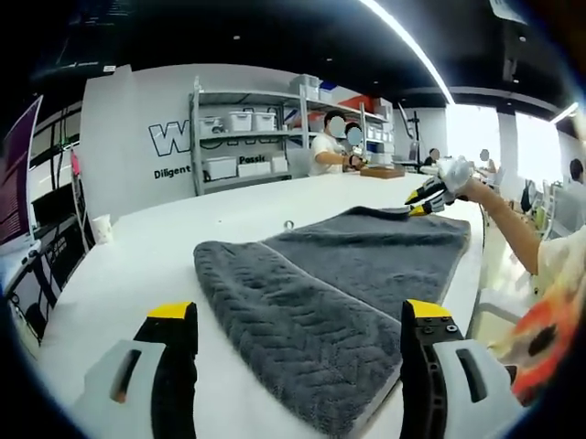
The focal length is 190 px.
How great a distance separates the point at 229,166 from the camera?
2302 millimetres

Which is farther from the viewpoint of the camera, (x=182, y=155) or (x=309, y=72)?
(x=309, y=72)

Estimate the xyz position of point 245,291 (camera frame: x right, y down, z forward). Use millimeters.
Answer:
(-67, 95, 237)

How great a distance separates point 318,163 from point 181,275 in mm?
1539

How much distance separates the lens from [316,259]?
12.20 inches

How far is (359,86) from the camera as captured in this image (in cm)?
368.4

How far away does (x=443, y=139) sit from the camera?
4085 millimetres

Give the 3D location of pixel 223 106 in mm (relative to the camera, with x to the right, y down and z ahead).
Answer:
(-1050, -1626, 2319)

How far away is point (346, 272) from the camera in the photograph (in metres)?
0.268

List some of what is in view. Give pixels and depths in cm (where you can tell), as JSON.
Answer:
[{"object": "dark grey towel", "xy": [365, 265], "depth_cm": 28.0}, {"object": "white table", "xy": [128, 265]}, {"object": "paper cup", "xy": [102, 227]}]

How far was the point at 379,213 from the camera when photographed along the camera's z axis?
47.9cm

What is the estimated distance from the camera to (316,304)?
0.685 ft

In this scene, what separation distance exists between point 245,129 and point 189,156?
90.4 centimetres

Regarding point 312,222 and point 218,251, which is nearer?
point 218,251

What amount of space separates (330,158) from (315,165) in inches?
7.53

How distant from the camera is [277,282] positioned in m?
0.254

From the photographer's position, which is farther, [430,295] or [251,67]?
[251,67]

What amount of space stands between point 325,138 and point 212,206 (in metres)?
1.363
